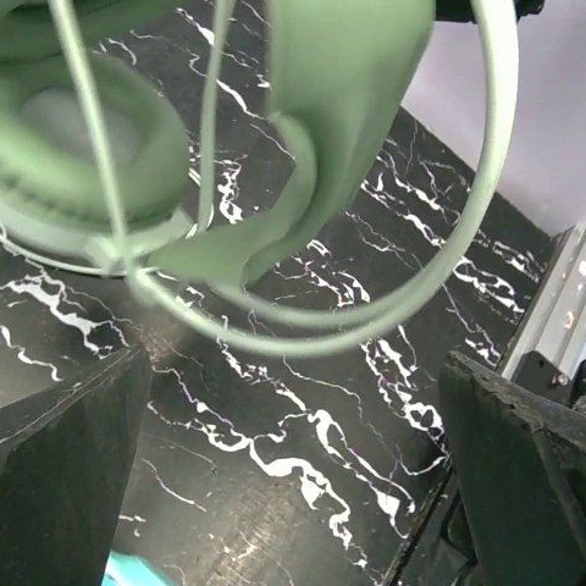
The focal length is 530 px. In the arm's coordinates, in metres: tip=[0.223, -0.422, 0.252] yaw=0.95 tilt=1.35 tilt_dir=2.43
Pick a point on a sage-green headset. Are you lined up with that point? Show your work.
Sage-green headset: at (68, 204)
Going straight down, the gripper lands at: (163, 471)
Error right in the image ~ -0.071 m
Error up in the image ~ 0.070 m
Image right, in the arm's axes = (cos(yaw), sin(yaw)) = (cos(0.95), sin(0.95)) = (0.582, 0.813)
Image up, in the arm's axes = (-sin(yaw), cos(yaw)) = (-0.813, 0.582)
Move = error right * image right + error up * image up = -0.071 * (0.582, 0.813) + 0.070 * (-0.813, 0.582) = (-0.098, -0.017) m
Target = tip + move = (0.223, -0.422) + (-0.098, -0.017) = (0.125, -0.439) m
Distance to move = sqrt((-0.098)**2 + (-0.017)**2) = 0.099 m
Lined up (within 0.02 m)? 0.099 >= 0.02, so no
